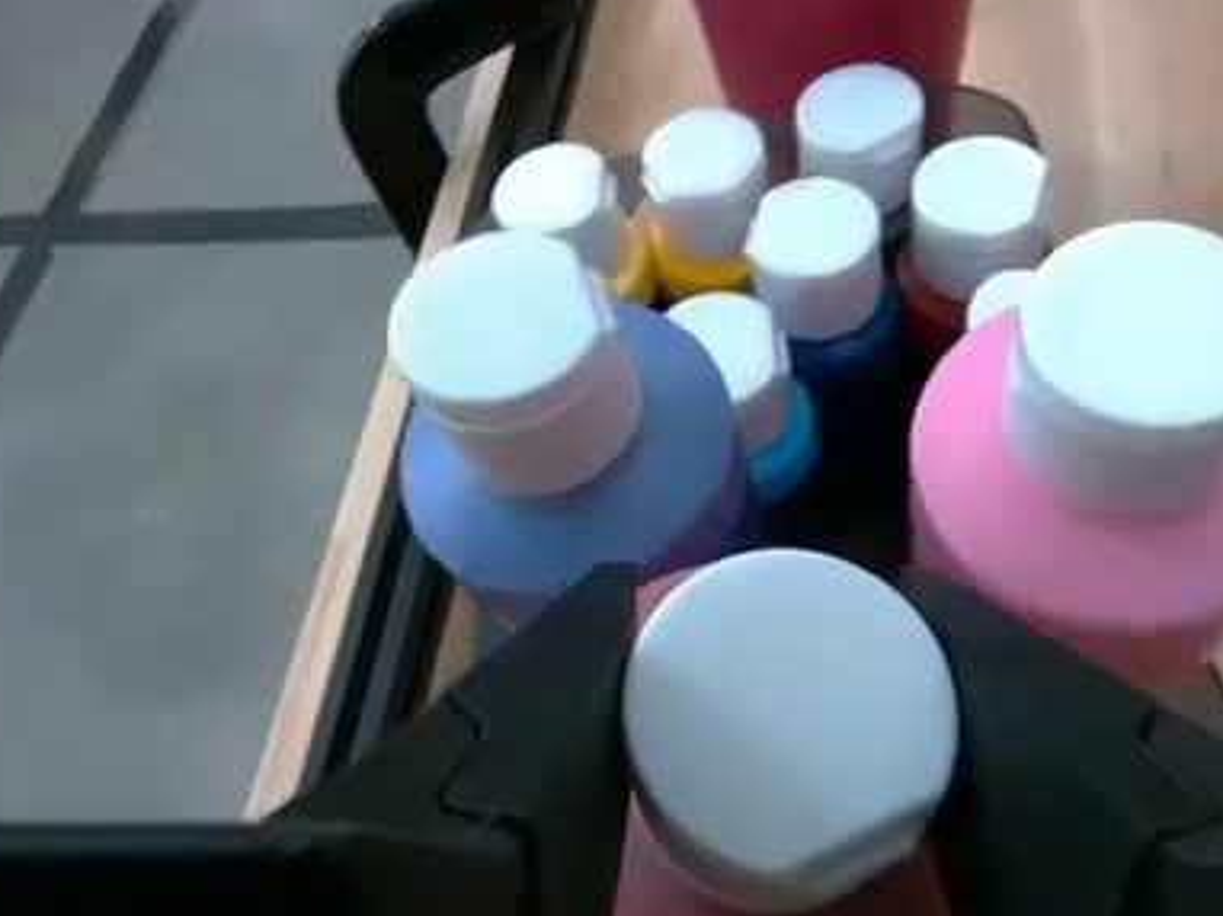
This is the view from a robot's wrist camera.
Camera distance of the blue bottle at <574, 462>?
13.0 cm

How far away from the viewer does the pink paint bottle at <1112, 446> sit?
10.7 cm

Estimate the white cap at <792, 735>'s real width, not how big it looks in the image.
2.7 cm

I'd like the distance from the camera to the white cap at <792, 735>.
8.3 cm

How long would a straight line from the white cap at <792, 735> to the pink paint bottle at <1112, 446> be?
4.9 cm

